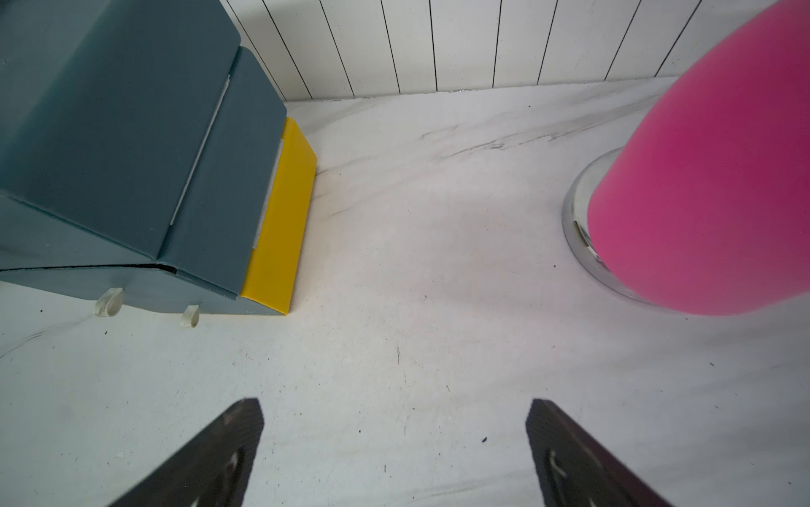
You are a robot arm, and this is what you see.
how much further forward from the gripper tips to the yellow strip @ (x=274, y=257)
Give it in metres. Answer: 0.188 m
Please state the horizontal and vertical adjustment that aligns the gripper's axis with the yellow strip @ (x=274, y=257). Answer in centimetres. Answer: Left: 12.3 cm, then down: 4.2 cm
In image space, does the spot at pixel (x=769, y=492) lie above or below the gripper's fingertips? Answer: Below
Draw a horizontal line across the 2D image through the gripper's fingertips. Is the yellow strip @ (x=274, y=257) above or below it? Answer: Above
